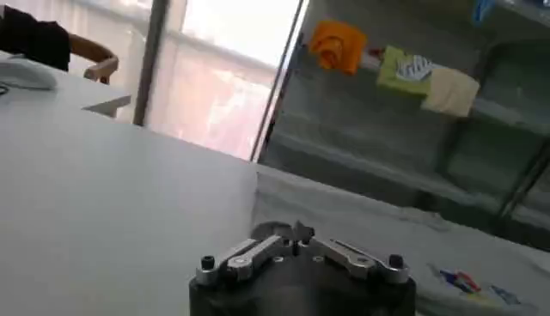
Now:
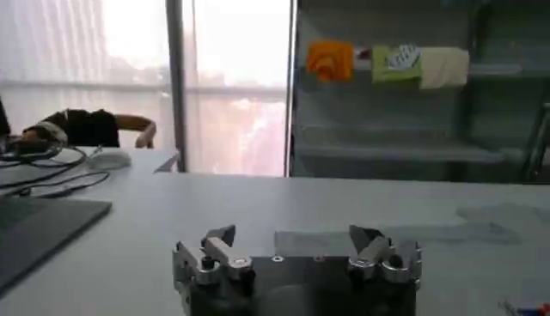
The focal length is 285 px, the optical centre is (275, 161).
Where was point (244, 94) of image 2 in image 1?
[230, 61]
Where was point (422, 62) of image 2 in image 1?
[432, 80]
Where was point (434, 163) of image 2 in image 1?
[404, 188]
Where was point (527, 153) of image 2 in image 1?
[501, 205]
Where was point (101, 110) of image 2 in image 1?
[54, 22]
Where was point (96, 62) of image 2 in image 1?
out of view
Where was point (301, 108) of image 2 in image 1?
[288, 94]
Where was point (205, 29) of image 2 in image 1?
out of view
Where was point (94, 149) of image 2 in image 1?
[9, 56]
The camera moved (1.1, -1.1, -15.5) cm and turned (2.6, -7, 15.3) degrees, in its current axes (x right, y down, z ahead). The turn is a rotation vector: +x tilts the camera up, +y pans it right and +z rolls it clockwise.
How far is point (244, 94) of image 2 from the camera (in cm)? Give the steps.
Same point in image 1: (230, 61)
Lens distortion: small
Corrected for the turn = (230, 61) rotated by (-2.6, 7, -15.3) degrees = (243, 87)
Shift in y = 87 - 94 = -7 px, too small to triangulate
Depth ≈ 172.8 cm
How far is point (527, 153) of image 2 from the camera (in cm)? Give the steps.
Same point in image 1: (501, 205)
Lens distortion: small
Corrected for the turn = (501, 205) rotated by (-2.6, 7, -15.3) degrees = (571, 150)
Shift in x = 571 - 527 = 44 px
Pixels from centre = 571 - 275 = 296 px
Depth = (focal length · move right - pixels from centre · move ahead) / shift = (285 · 1.1 - 296 · (-15.5)) / 44 = (313.5 - (-4588)) / 44 = 4901.5 / 44 = 111.4 cm
